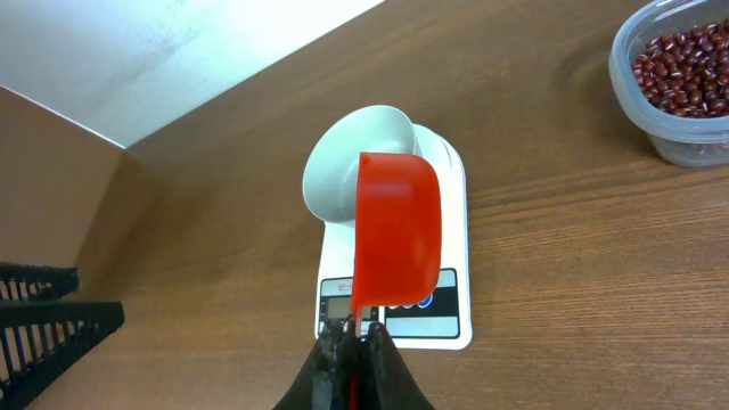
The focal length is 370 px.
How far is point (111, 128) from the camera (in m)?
0.90
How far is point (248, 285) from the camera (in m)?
0.47
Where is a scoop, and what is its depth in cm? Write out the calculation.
Position in the image: (399, 191)
Opposite edges: (356, 240), (440, 244)
Size in the image = √((440 − 356)² + (244 − 240)²) = 84 px
Real size ≈ 2.3 cm
Depth = focal length × real size / size in the image = 370 × 2.3 / 84 = 10.1 cm
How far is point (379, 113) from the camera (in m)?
0.35
